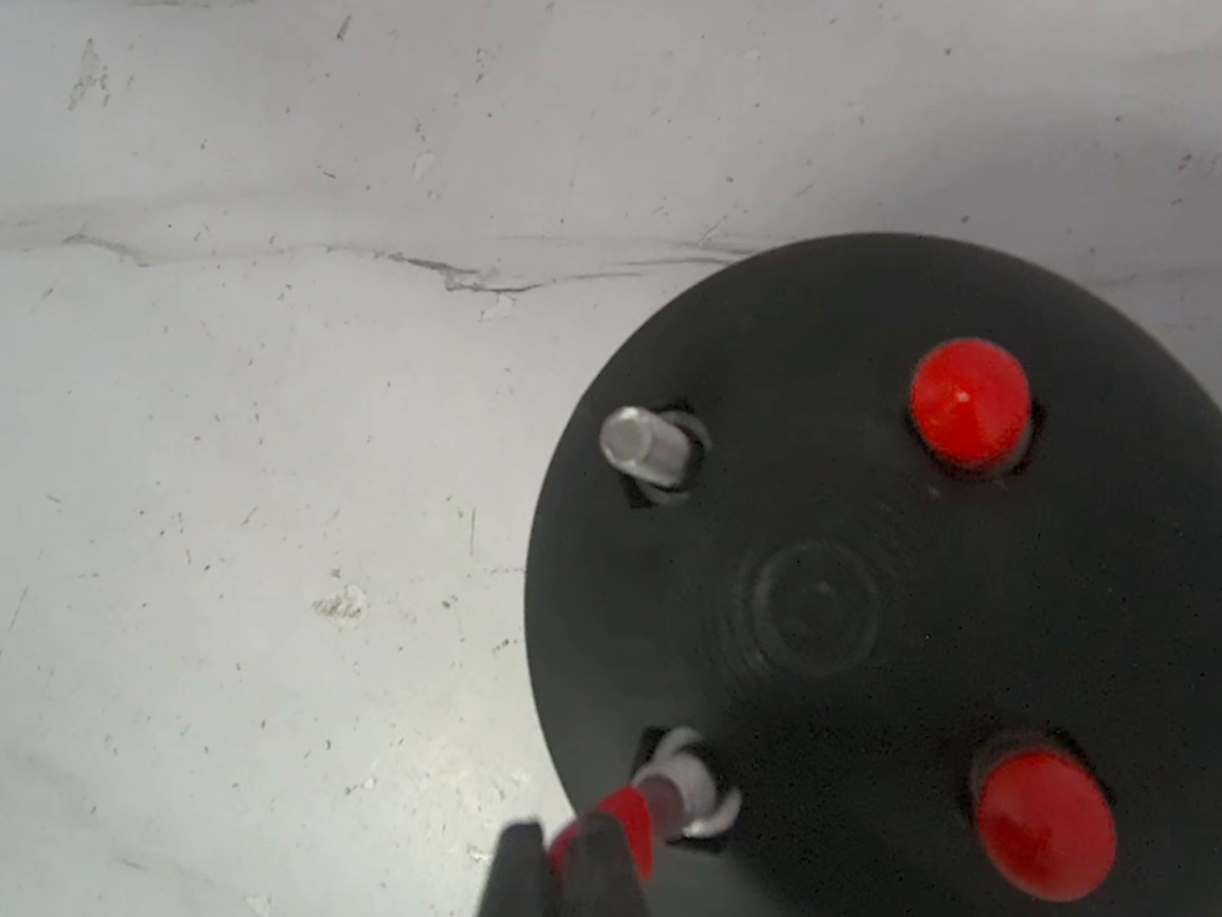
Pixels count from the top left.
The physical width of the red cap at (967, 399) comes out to 13 mm.
